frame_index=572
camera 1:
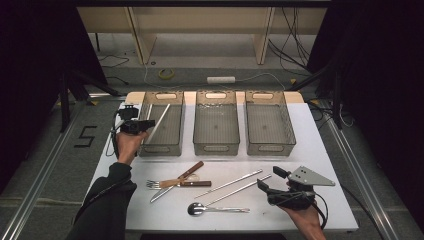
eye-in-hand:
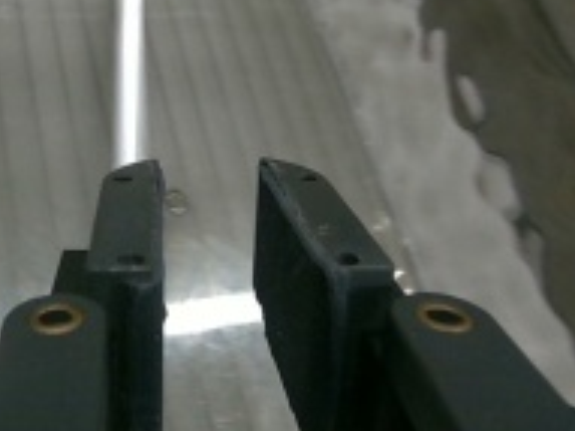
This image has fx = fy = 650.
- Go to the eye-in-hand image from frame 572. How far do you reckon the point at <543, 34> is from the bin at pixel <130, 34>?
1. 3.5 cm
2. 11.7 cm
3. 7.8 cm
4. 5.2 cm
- 2.
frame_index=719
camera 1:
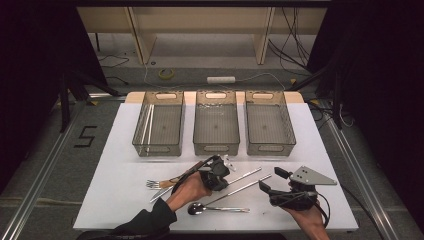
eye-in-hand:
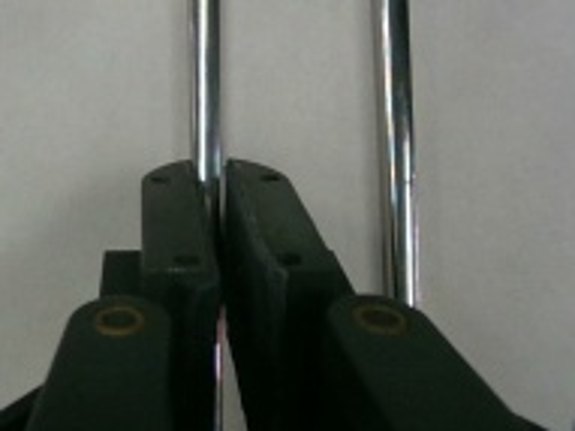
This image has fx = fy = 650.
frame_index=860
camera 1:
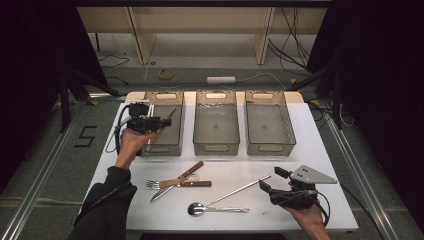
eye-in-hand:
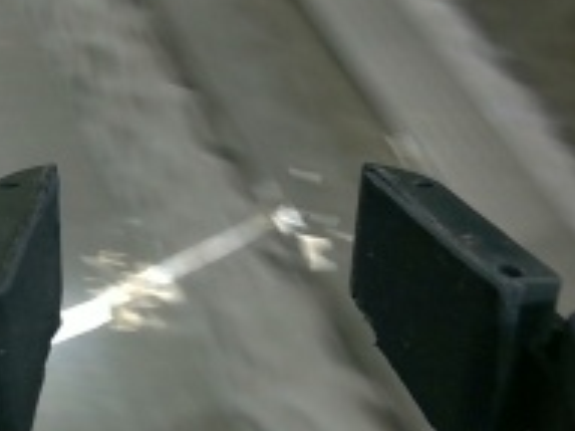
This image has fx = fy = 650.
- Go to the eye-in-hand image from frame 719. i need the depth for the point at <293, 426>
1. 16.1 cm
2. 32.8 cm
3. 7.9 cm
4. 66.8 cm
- 3.
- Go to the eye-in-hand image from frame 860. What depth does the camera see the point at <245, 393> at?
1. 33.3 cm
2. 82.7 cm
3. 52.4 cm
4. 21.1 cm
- 4.
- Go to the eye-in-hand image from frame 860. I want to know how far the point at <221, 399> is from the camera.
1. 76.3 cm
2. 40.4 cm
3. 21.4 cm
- 3.
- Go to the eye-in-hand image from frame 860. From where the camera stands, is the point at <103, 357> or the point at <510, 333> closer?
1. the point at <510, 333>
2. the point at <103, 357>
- 1.
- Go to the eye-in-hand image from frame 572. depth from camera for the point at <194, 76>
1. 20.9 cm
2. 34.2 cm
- 1.
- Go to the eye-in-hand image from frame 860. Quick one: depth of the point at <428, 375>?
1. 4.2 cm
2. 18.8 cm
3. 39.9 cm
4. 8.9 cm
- 4.
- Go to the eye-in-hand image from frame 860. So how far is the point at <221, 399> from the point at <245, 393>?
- 0.9 cm
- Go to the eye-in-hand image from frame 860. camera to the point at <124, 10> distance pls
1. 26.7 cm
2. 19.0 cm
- 2.
